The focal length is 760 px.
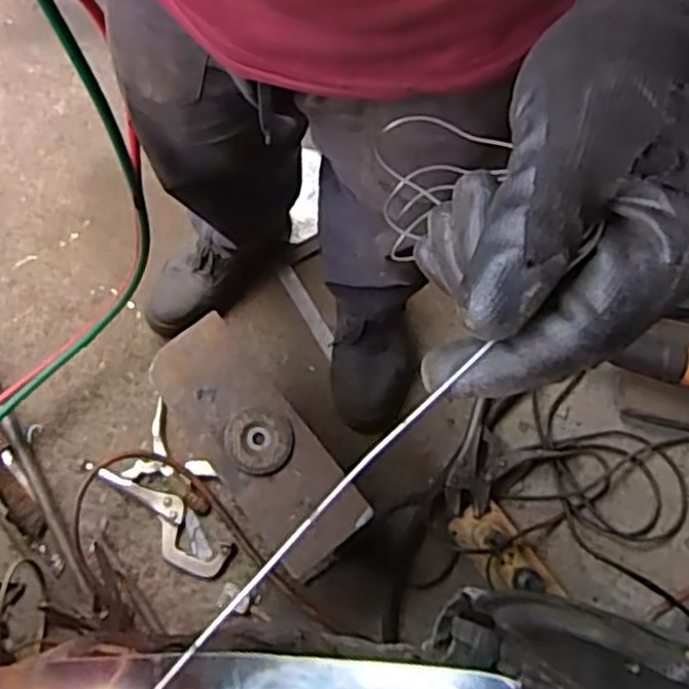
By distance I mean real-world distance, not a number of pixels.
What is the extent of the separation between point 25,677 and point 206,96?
521 millimetres

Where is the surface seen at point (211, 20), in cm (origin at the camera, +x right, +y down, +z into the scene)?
(-8.5, -20.5, 45.0)

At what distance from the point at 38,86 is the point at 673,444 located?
1.273 m

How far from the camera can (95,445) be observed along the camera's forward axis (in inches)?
47.21

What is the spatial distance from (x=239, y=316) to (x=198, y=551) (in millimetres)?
369

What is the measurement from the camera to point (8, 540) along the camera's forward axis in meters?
1.090

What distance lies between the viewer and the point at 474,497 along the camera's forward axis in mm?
1199

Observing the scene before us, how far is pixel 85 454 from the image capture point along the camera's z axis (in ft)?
3.910

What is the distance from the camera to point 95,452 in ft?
3.909

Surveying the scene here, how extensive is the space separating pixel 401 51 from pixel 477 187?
235 mm

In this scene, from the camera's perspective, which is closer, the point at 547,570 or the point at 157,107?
the point at 157,107

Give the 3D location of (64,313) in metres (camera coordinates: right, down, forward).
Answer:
(-0.479, -0.057, 1.253)

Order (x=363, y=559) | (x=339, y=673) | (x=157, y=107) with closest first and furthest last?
1. (x=339, y=673)
2. (x=157, y=107)
3. (x=363, y=559)

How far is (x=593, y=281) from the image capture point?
244 mm

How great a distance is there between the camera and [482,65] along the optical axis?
48.5 centimetres

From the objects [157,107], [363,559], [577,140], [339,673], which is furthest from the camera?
[363,559]

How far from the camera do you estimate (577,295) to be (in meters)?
0.245

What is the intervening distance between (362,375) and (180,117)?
61.2 centimetres

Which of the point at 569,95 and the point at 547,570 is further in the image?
the point at 547,570

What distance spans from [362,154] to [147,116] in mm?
236

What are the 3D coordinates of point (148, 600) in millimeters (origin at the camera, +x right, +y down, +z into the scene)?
(-296, 368, 1167)

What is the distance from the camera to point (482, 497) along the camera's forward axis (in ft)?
3.935
